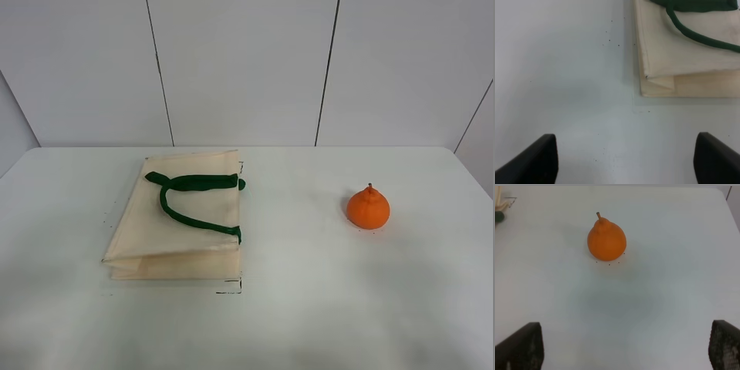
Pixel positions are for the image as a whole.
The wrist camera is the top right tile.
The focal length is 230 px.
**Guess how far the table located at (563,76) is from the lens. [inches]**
Looks like 17.3 in.

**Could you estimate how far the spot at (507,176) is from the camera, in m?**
Maybe 0.082 m.

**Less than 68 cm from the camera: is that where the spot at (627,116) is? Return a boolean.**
True

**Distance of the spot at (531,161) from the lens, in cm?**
Around 9.3 cm.

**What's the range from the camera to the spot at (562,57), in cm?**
The depth is 46.3 cm.

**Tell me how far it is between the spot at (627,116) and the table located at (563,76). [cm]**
approx 14.5 cm

